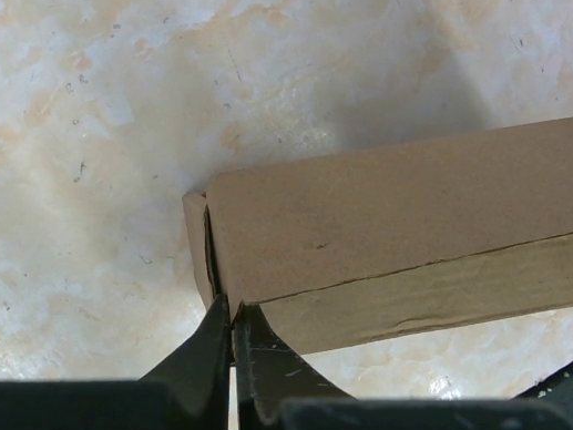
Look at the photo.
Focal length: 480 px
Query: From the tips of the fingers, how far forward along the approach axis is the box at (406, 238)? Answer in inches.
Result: 0.2
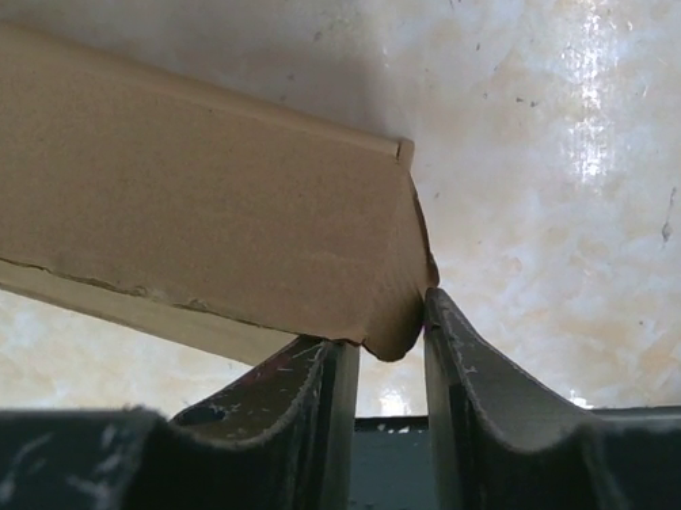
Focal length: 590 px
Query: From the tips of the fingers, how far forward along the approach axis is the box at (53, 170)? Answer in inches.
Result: 0.7
